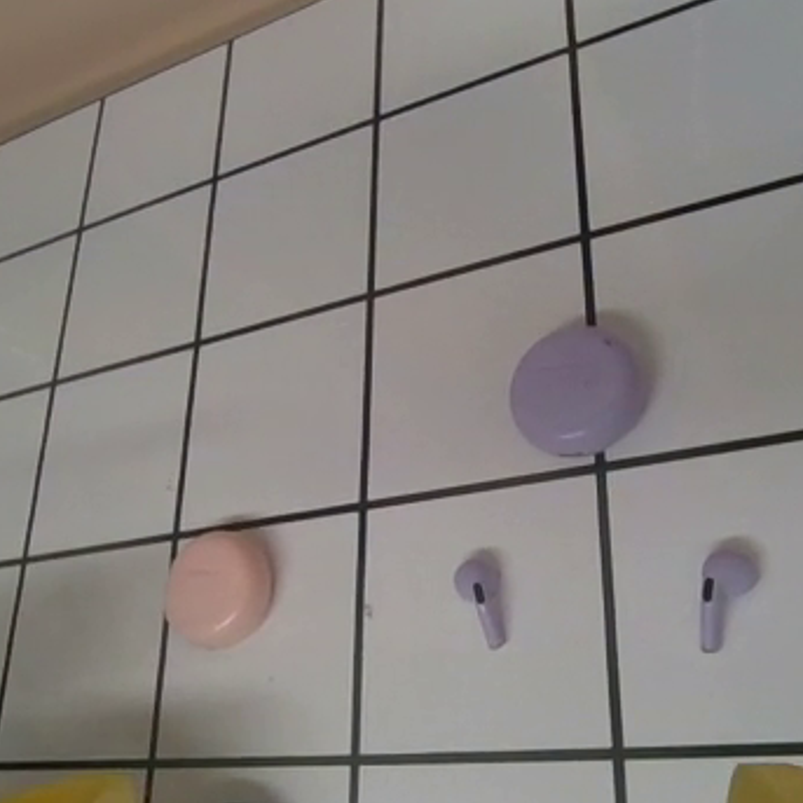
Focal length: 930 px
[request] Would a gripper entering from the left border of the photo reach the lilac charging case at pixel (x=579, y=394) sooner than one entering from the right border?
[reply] no
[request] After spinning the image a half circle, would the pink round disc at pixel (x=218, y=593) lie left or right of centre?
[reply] right
